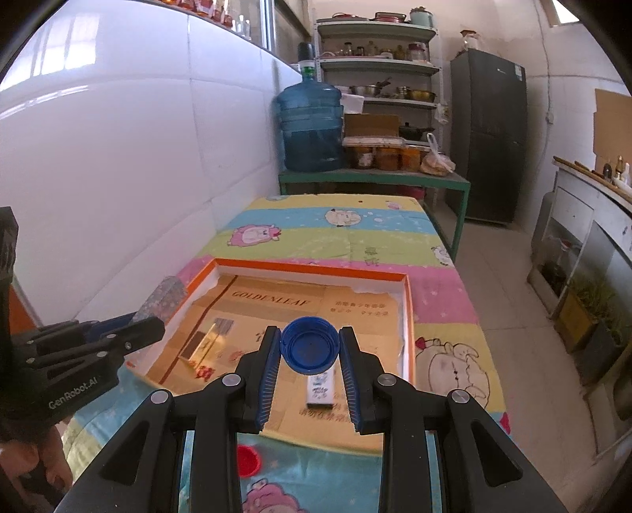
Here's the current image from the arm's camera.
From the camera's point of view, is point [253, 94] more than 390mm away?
Yes.
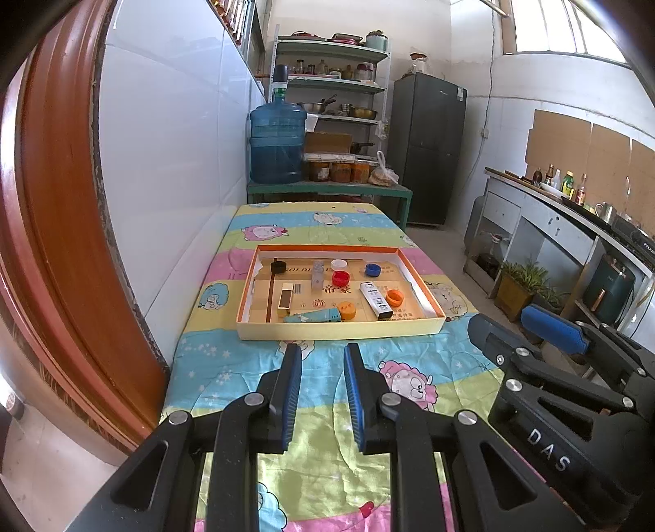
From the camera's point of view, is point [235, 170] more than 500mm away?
Yes.
